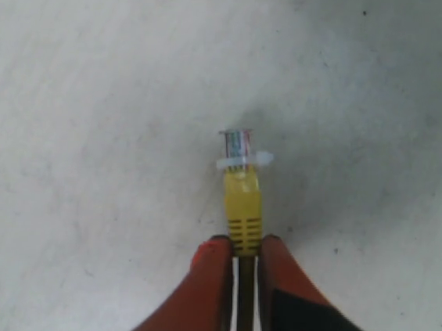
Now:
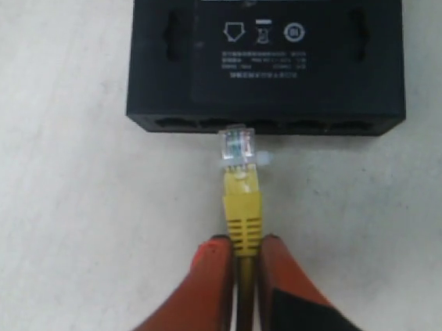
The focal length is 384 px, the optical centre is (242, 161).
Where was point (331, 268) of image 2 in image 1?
[321, 138]
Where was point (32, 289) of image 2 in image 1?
[48, 114]
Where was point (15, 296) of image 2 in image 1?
[31, 119]
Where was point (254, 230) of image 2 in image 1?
moved
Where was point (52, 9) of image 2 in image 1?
out of view
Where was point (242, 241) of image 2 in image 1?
moved
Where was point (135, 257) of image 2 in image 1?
[148, 102]
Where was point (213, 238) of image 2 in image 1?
on the gripper
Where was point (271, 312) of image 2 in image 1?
on the gripper
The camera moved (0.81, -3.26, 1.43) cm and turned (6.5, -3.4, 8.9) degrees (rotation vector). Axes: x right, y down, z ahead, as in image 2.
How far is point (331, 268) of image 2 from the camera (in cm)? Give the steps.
In image 1: (321, 138)
Lens distortion: small
Corrected for the turn = (321, 138) rotated by (-6.5, 3.4, -8.9) degrees = (344, 168)
Parallax in y = 168 - 268 = -100 px
Pixels from centre = 168 - 161 = 7 px
Depth = (focal length * move down - pixels from centre * move ahead) / parallax = (384 * (-3.26) - 7 * 1.43) / (-100) = (-1251.84 - 10.01) / (-100) = -1261.85 / (-100) = 12.6 cm
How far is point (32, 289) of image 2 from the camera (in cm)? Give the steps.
In image 1: (48, 114)
Lens distortion: small
Corrected for the turn = (48, 114) rotated by (-6.5, 3.4, -8.9) degrees = (75, 186)
Parallax in y = 186 - 289 = -103 px
Pixels from centre = 186 - 161 = 25 px
Depth = (focal length * move down - pixels from centre * move ahead) / parallax = (384 * (-3.26) - 25 * 1.43) / (-103) = (-1251.84 - 35.75) / (-103) = -1287.59 / (-103) = 12.5 cm
